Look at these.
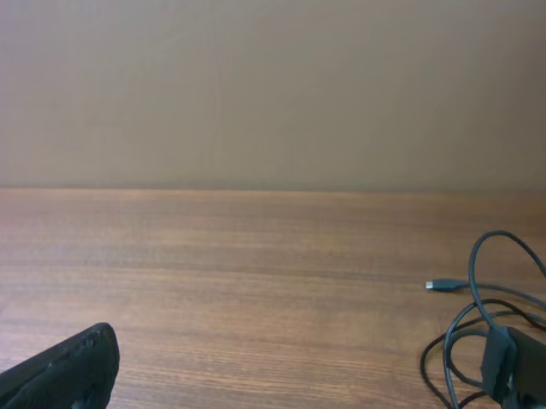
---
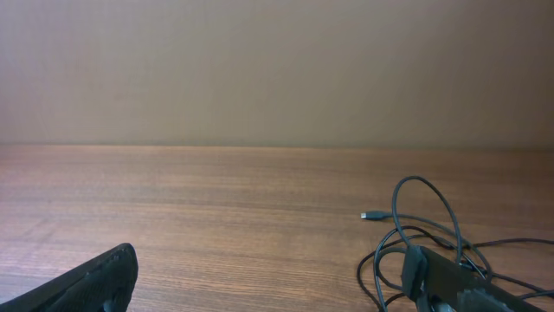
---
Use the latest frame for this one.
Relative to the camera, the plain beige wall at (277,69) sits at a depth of 582 millimeters.
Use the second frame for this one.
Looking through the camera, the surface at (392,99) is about 583 millimeters away.
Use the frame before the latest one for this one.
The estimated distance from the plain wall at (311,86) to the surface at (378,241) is 258 millimeters.
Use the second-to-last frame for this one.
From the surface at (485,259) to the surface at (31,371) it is 462 millimeters.
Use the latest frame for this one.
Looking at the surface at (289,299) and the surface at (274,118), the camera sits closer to the surface at (289,299).
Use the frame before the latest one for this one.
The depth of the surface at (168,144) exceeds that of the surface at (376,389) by 378 millimeters.
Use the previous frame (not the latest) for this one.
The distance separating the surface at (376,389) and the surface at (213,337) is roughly 152 millimeters.
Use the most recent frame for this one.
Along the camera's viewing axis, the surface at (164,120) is 662 millimeters out.
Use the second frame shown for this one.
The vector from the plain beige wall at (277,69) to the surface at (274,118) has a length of 106 millimeters.
